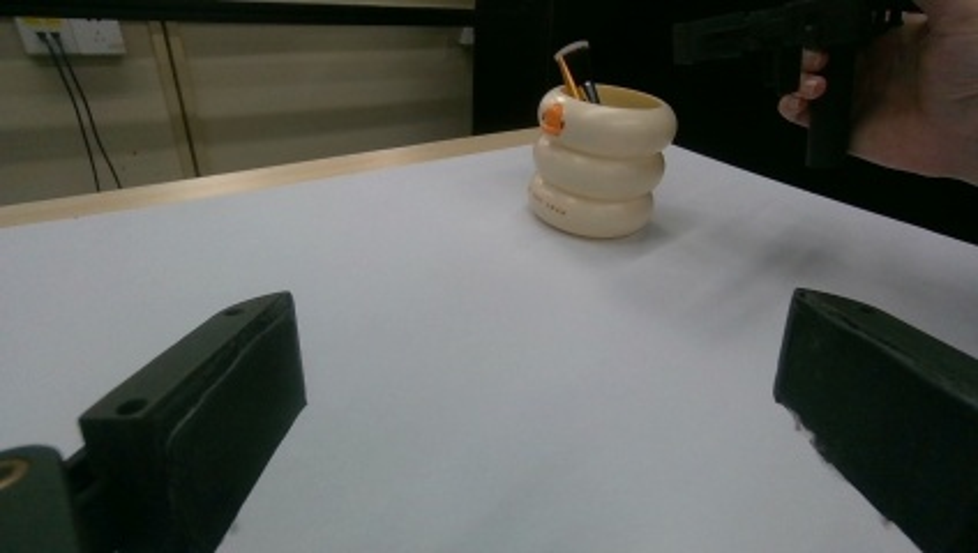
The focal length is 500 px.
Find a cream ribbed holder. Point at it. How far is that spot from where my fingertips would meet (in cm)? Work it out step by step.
Where the fingertips would meet: pixel (531, 310), depth ≈ 11.4 cm
Cream ribbed holder: pixel (603, 141), depth ≈ 34.1 cm
Ahead = object depth - fingertip depth = 34.1 - 11.4 = 22.7 cm
Right of the fingertips ≈ 6.8 cm
Down from the fingertips ≈ -10.0 cm
Total distance = √(ahead² + right² + down²) = √(22.7² + 6.8² + (-10.0)²) = 25.7 cm
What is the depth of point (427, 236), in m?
0.37
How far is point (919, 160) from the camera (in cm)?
31.6
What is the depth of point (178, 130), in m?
1.32
